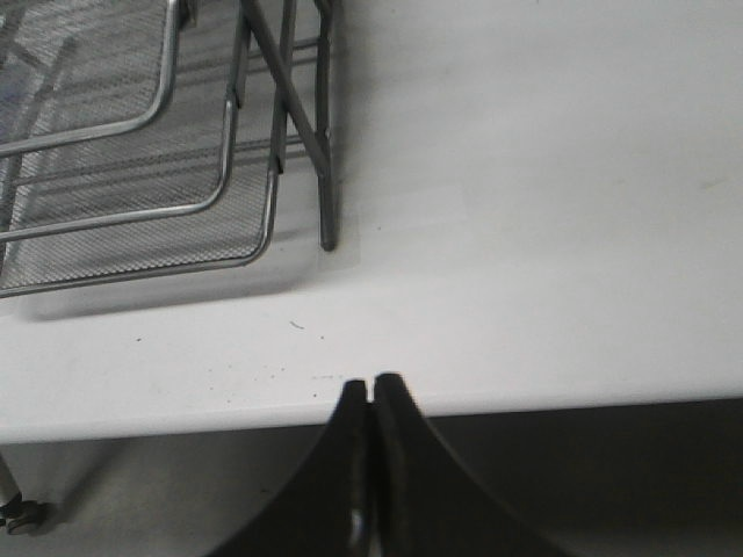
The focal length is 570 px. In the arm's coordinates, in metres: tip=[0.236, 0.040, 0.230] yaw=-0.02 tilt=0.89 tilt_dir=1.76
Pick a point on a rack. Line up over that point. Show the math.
Rack: at (73, 196)
Going straight down, the gripper lands at: (489, 520)
Offset right in the picture ≈ -0.312 m
Offset up in the picture ≈ 0.257 m
Picture right, in the arm's axes = (cos(yaw), sin(yaw)) = (cos(-0.02), sin(-0.02)) = (1.000, -0.020)
Picture up, in the arm's axes = (-sin(yaw), cos(yaw)) = (0.020, 1.000)
Move = offset right * picture right + offset up * picture up = -0.312 * (1.000, -0.020) + 0.257 * (0.020, 1.000) = (-0.307, 0.263) m
Goal = tip + move = (0.236, 0.040) + (-0.307, 0.263) = (-0.071, 0.303) m
Distance to move = sqrt((-0.307)^2 + 0.263^2) = 0.404 m
Lined up before moving (within 0.02 m)? 0.404 >= 0.02, so no
